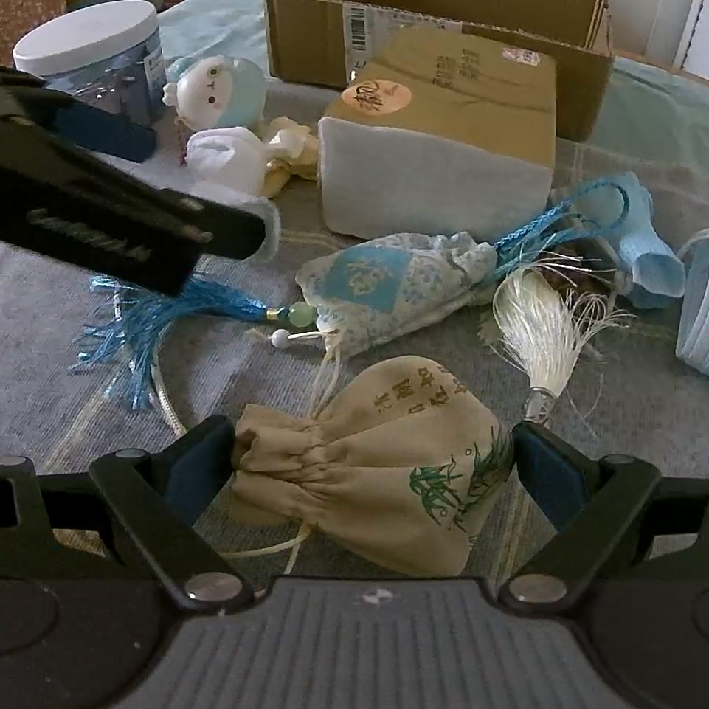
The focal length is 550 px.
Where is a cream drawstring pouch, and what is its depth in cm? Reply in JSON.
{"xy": [402, 465], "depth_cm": 12.3}
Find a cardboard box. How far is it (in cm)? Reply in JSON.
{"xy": [439, 139], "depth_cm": 20.3}
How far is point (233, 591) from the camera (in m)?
0.055
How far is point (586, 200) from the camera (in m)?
0.237
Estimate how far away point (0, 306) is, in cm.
21.2
